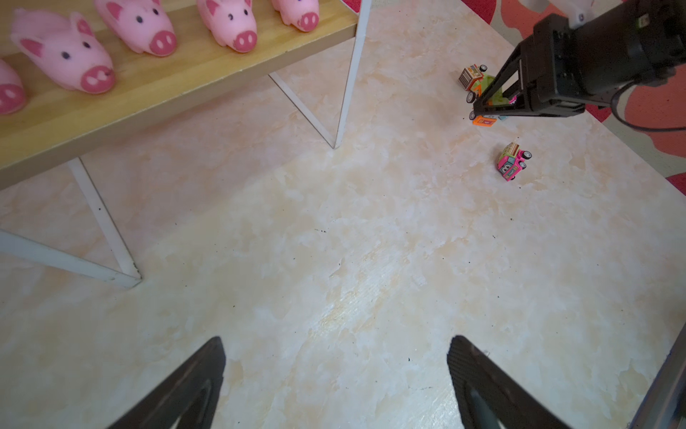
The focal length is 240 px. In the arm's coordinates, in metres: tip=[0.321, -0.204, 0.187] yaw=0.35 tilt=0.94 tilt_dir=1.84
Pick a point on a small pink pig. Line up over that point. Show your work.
Small pink pig: pixel (227, 16)
Going straight down, the gripper lands at: (316, 342)
Gap right in the picture ≈ -0.070 m
Gap up in the picture ≈ 0.178 m
Picture right, in the arm's axes = (cos(yaw), sin(yaw)) = (cos(0.35), sin(0.35)) = (0.939, 0.343)
Picture up, in the arm's axes = (-sin(yaw), cos(yaw)) = (-0.343, 0.939)
Move = gap right × picture right + gap up × picture up = -0.070 × (0.939, 0.343) + 0.178 × (-0.343, 0.939) = (-0.127, 0.143) m
Target = tip + move = (0.321, -0.204) + (-0.127, 0.143) = (0.194, -0.061) m
Distance to move = √((-0.127)² + 0.143²) = 0.191 m
Lined up already (within 0.02 m)? 0.191 ≥ 0.02, so no
